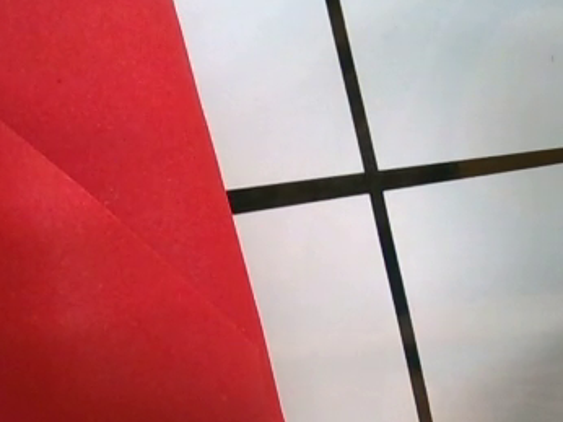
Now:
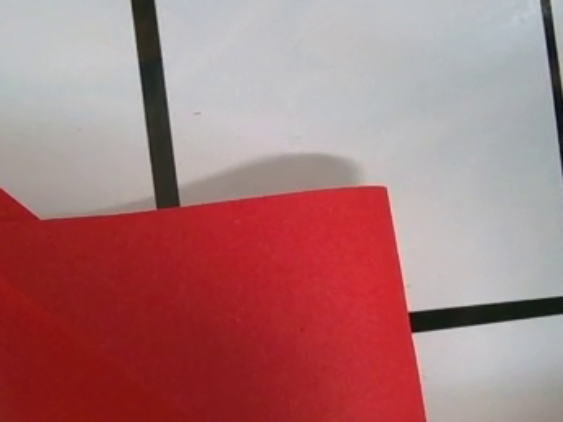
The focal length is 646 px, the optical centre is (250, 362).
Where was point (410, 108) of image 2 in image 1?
out of view
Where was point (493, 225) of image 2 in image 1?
[233, 90]
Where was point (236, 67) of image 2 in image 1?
out of view
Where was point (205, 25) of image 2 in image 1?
out of view
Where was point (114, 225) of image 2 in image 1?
out of view
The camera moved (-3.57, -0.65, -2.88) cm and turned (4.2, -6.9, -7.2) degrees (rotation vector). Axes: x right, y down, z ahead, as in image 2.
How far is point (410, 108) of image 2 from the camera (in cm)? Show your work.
In image 1: out of view, so can't triangulate
Depth ~ 12.3 cm
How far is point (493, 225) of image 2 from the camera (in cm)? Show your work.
In image 1: (233, 90)
Lens distortion: small
Corrected for the turn = (233, 90) rotated by (-4.2, 6.9, 7.2) degrees = (341, 147)
Disparity in x = 341 - 493 = -152 px
Pixels from centre = 341 - 250 = 91 px
Depth = (focal length * move right - pixels from centre * move ahead) / disparity = (646 * (-3.57) - 91 * (-2.88)) / (-152) = (-2306.22 - (-262.08)) / (-152) = -2044.14 / (-152) = 13.4 cm
